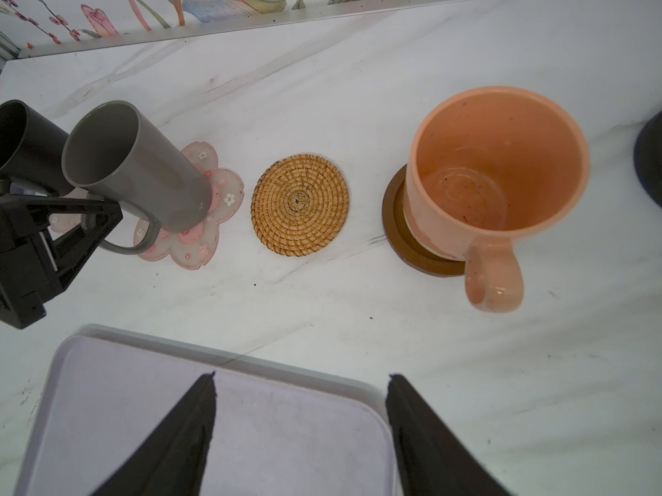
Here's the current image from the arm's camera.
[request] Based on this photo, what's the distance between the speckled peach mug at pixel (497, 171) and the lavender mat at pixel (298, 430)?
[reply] That's roughly 26.0cm.
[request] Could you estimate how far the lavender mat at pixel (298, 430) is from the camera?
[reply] Estimated at 24.6cm.
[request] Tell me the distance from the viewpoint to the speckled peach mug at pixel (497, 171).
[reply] About 23.5cm from the camera.
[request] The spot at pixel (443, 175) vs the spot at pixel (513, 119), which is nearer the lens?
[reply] The spot at pixel (513, 119) is closest.
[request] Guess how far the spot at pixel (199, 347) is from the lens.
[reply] It's about 27.9cm away.
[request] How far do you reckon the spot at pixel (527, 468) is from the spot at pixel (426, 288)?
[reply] About 13.3cm.
